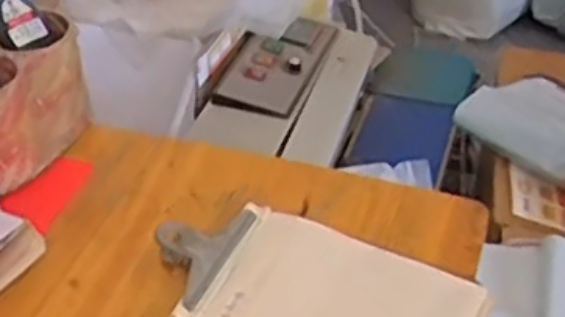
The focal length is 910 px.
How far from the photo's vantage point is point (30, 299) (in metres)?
0.624

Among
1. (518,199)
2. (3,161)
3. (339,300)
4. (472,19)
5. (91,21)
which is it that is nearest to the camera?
(339,300)

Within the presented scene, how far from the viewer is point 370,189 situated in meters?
0.742

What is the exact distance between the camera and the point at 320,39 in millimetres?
1411

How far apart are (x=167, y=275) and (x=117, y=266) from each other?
4.0cm

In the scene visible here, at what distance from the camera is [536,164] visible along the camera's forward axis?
4.004 feet

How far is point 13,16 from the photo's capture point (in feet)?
2.514

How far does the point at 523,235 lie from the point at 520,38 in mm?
889

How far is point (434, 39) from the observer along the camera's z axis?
1.837 meters

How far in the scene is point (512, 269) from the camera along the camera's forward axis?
1.064 meters

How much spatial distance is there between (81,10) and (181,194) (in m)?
0.783

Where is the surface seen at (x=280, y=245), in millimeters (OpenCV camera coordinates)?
(-2, 64, 667)

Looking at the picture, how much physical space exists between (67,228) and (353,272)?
0.219 m

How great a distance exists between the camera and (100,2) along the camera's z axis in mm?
1471

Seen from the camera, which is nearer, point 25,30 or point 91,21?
point 25,30

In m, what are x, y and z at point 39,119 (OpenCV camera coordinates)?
(-0.202, -0.032, 0.751)

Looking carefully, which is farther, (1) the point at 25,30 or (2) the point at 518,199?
(2) the point at 518,199

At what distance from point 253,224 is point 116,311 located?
12.4 cm

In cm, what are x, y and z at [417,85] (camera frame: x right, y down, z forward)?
(22.8, -12.4, 157.8)

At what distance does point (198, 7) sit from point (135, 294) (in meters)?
0.901

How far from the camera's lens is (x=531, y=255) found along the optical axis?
3.555 ft

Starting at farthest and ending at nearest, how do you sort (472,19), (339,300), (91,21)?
(472,19) > (91,21) > (339,300)
